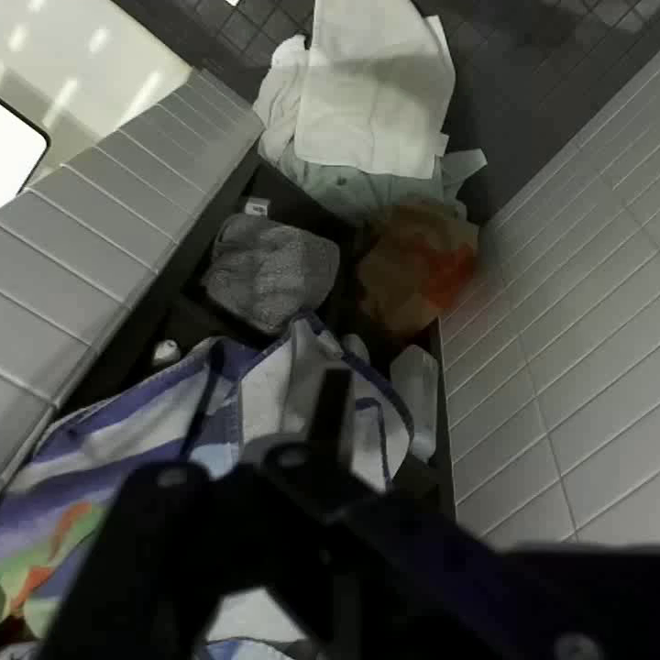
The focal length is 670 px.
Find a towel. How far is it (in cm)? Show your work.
Position in the image: (379, 81)
Edge pixels: (306, 75), (450, 95)
Size in pixels = √((450 - 306)² + (95 - 75)²) = 145 px
True size ≈ 28.0 cm
Depth = focal length · true size / size in pixels = 670 · 28.0 / 145 = 129.4 cm
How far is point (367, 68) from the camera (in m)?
1.28
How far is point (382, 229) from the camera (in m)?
1.23
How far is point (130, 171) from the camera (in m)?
0.84
